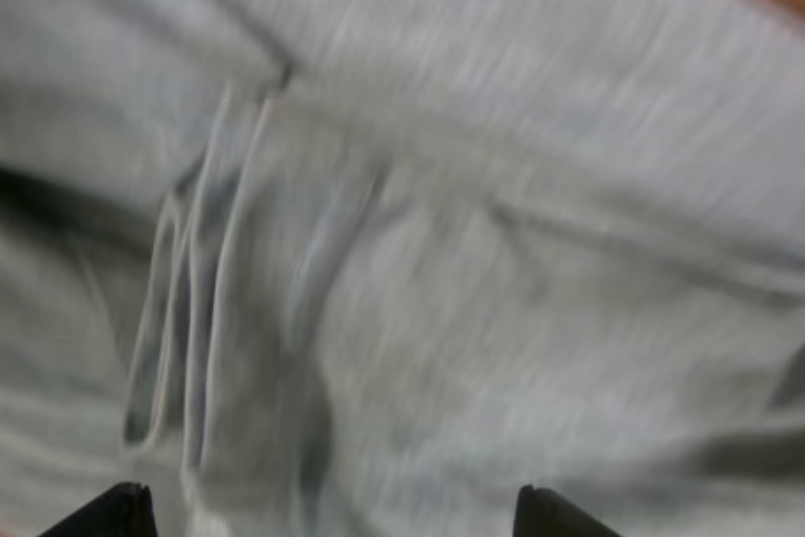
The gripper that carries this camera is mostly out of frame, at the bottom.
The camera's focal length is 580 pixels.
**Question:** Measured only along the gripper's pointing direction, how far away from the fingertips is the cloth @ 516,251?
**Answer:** 43 mm

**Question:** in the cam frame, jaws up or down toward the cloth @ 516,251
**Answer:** up

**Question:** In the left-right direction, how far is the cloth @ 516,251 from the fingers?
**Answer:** 39 mm to the right

